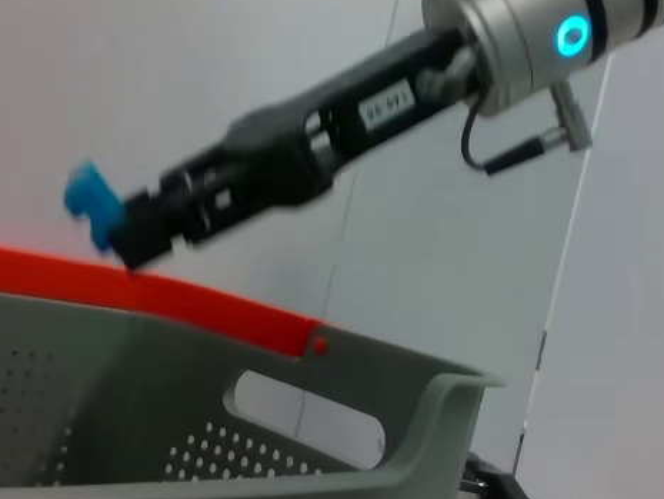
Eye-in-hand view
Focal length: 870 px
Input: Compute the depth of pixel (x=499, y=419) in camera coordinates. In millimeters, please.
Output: 924 millimeters.
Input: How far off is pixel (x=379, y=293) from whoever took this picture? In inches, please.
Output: 28.4 inches.
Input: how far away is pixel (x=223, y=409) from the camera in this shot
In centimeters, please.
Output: 48.5 centimeters.
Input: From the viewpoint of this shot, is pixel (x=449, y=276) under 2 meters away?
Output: Yes.
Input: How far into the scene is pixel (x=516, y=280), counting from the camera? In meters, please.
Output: 0.897 meters.
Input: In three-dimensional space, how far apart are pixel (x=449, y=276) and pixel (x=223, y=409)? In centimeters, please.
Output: 36.2 centimeters.
